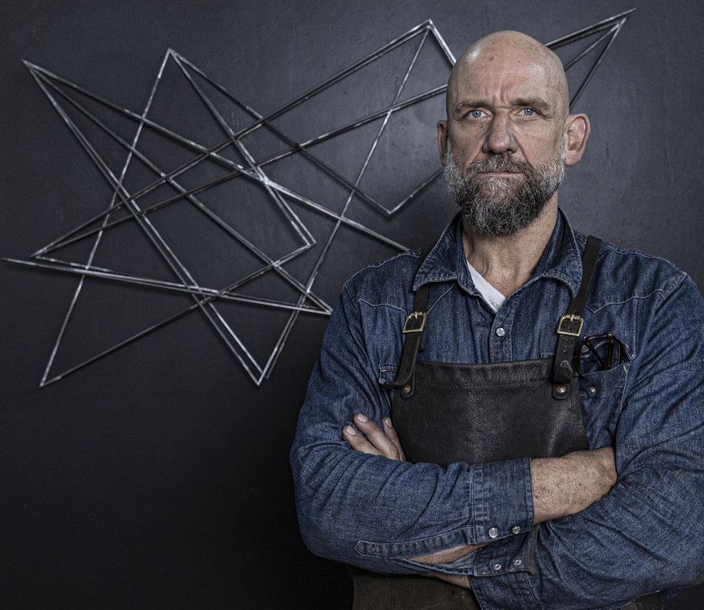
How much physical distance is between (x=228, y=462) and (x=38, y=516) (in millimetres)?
567

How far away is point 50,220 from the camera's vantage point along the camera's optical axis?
2.00 metres

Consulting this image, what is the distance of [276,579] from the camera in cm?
201

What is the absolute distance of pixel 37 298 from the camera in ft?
6.60

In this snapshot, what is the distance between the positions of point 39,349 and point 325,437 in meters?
1.13

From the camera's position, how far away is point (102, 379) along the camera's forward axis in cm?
201

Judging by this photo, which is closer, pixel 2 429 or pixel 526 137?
pixel 526 137

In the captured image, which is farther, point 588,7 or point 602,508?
point 588,7

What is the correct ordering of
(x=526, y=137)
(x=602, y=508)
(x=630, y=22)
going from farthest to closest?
(x=630, y=22), (x=526, y=137), (x=602, y=508)

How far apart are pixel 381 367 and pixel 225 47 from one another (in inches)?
44.6

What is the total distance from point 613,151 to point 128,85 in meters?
1.37

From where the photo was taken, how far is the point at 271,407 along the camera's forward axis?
1997 millimetres

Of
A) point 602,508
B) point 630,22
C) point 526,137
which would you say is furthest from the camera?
point 630,22

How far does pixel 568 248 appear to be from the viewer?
1335 millimetres

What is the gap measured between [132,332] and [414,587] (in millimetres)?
1151

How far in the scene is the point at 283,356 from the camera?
78.3 inches

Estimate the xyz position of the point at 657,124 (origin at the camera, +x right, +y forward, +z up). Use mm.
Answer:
(842, 1931, 497)

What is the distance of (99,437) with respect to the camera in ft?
6.62

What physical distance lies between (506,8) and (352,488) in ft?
4.72

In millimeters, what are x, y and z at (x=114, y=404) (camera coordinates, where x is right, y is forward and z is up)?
(-675, 2012, -285)

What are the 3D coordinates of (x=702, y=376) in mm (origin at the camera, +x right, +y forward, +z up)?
(579, 1156, -119)

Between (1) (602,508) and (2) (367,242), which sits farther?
(2) (367,242)

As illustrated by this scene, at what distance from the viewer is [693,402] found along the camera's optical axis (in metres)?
1.13
